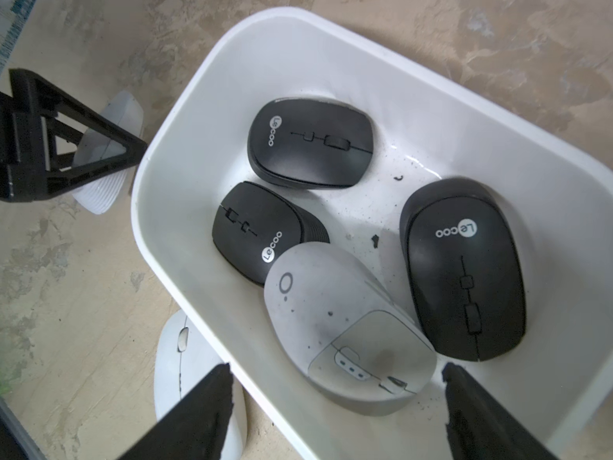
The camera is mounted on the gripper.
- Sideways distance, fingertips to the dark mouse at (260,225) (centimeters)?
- 5.4 cm to the left.
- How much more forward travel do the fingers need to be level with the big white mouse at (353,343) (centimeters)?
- 3.2 cm.
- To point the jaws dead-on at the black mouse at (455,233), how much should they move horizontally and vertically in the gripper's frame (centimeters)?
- 6.4 cm to the right, then 2.2 cm up.
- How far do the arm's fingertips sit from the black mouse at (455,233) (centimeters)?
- 9.6 cm.
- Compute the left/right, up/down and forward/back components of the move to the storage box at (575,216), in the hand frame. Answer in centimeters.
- 10.8 cm to the right, then 4.0 cm up, then 4.9 cm forward.
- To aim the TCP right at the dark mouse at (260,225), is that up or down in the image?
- Up.
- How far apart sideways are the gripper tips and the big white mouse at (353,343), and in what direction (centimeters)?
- 0.7 cm to the right.
